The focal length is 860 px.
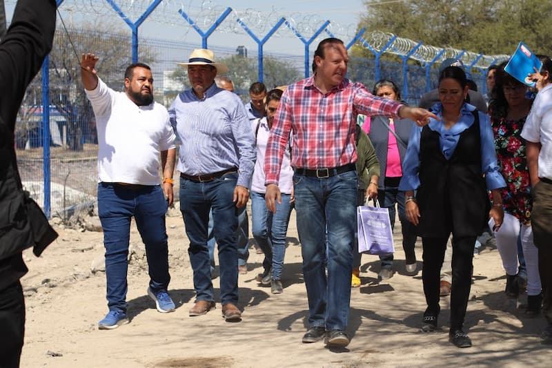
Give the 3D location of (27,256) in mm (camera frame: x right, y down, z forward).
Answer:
(-2763, 805, 9516)

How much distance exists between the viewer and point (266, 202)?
587 cm

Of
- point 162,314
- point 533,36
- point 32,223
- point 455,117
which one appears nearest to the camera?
point 32,223

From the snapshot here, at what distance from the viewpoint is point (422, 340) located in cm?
591

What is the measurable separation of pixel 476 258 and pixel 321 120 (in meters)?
4.35

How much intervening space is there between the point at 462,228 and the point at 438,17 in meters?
42.3

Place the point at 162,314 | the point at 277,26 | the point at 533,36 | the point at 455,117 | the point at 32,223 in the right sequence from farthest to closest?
the point at 533,36
the point at 277,26
the point at 162,314
the point at 455,117
the point at 32,223

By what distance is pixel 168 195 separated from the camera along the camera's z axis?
7160mm

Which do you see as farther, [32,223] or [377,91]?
[377,91]

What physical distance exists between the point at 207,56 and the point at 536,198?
2.90 meters

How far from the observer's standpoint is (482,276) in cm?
844

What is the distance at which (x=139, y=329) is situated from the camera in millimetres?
6633

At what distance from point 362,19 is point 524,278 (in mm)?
42836

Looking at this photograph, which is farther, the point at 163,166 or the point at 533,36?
the point at 533,36

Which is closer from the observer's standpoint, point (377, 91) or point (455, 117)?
point (455, 117)

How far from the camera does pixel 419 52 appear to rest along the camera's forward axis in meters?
24.3

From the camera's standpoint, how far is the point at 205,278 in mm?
7203

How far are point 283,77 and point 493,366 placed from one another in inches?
475

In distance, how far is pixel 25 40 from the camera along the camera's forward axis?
3.18 metres

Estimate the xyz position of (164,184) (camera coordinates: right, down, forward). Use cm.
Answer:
(-95, 1, 730)

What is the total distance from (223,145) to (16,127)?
5.43 metres

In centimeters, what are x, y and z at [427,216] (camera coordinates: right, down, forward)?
(105, 23, 596)

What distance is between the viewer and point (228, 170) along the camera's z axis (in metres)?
6.97
